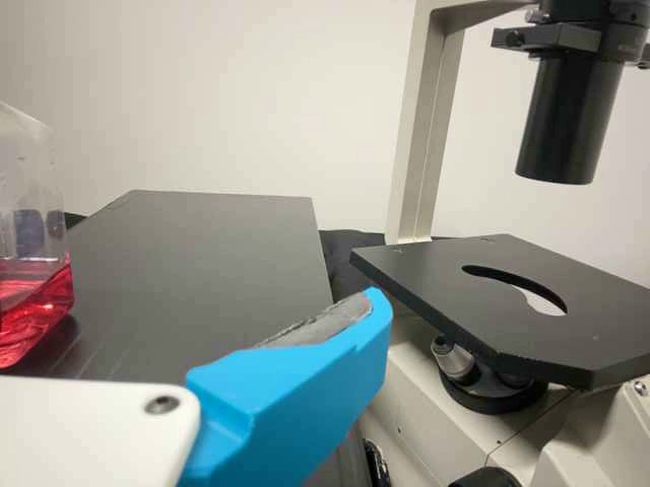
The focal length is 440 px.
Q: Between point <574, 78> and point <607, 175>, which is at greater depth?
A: Of point <574, 78> and point <607, 175>, the one farther from the camera is point <607, 175>.
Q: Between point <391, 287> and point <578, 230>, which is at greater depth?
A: Of point <391, 287> and point <578, 230>, the one farther from the camera is point <578, 230>.
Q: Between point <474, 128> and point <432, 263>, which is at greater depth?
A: Of point <474, 128> and point <432, 263>, the one farther from the camera is point <474, 128>.
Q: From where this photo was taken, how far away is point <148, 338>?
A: Point <148, 338> lies at roughly 26.4 cm from the camera.
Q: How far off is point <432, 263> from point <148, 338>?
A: Between point <148, 338> and point <432, 263>, the distance is 20.8 cm.
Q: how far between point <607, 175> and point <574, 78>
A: Measured point to point, point <607, 175> and point <574, 78> are 93.1 cm apart.
